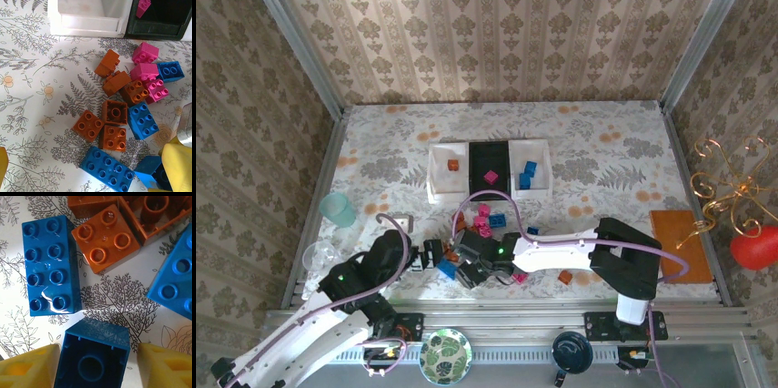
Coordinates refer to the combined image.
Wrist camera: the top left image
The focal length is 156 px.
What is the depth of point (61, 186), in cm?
19.1
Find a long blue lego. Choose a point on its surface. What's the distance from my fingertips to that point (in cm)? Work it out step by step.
Where the fingertips would meet: pixel (84, 153), depth ≈ 9.4 cm
Long blue lego: pixel (108, 172), depth ≈ 19.1 cm
Forward = object depth - fingertip depth = 19.1 - 9.4 = 9.7 cm
Right of the fingertips ≈ 3.2 cm
Down from the fingertips ≈ 5.9 cm
Total distance = √(forward² + right² + down²) = √(9.7² + 3.2² + 5.9²) = 11.8 cm
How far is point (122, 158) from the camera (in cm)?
22.0
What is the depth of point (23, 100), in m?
0.214
